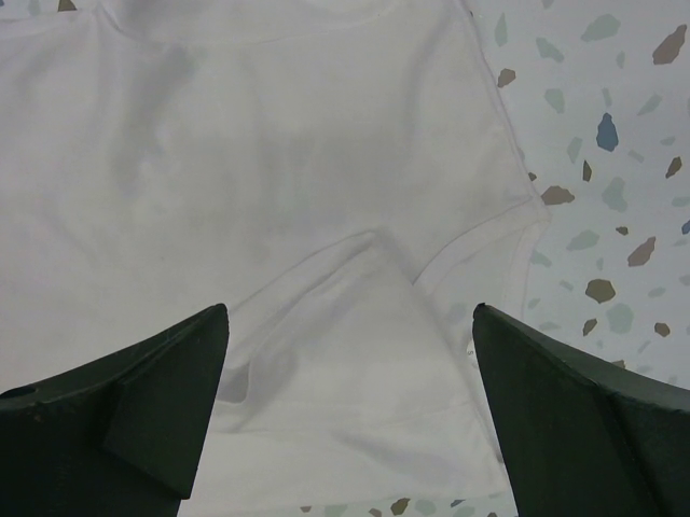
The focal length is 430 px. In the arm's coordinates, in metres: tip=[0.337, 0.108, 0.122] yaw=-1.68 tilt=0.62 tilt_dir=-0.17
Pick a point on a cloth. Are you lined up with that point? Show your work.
Cloth: at (217, 140)
Going straight down, the gripper lands at: (343, 247)
Gap right in the image ≈ -0.070 m
Gap up in the image ≈ 0.063 m
Image right, in the arm's axes = (cos(yaw), sin(yaw)) = (cos(-1.68), sin(-1.68)) = (-0.109, -0.994)
Image up, in the arm's axes = (-sin(yaw), cos(yaw)) = (0.994, -0.109)
Move = gap right * image right + gap up * image up = -0.070 * (-0.109, -0.994) + 0.063 * (0.994, -0.109) = (0.070, 0.063) m
Goal = tip + move = (0.337, 0.108) + (0.070, 0.063) = (0.407, 0.171) m
Length of the move = sqrt(0.070^2 + 0.063^2) = 0.094 m
Lined up (within 0.02 m)? 0.094 >= 0.02, so no
